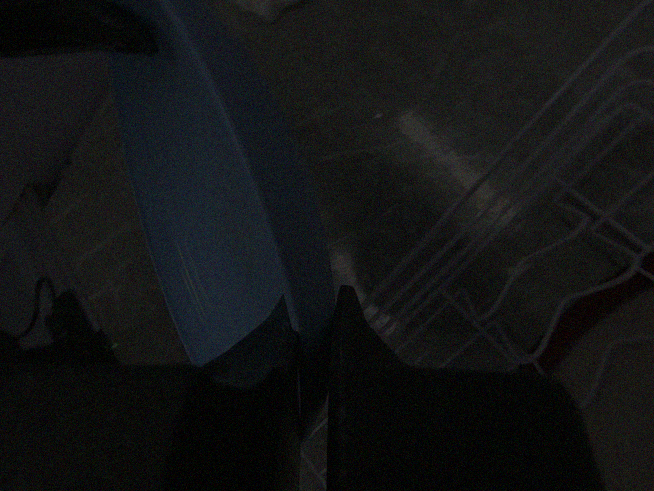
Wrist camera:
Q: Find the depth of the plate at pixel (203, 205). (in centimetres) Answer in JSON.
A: {"estimate_cm": 20.6}
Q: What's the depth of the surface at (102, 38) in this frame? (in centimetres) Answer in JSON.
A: {"estimate_cm": 17.2}
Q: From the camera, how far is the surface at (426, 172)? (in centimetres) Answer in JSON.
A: {"estimate_cm": 33.6}
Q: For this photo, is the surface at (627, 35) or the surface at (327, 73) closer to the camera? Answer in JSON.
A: {"estimate": "surface at (627, 35)"}
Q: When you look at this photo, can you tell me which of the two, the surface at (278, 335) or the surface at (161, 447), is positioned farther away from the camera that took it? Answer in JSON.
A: {"estimate": "surface at (278, 335)"}
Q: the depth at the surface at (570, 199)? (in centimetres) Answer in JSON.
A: {"estimate_cm": 28.7}
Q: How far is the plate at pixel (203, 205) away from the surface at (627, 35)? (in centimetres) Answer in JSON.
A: {"estimate_cm": 30.6}
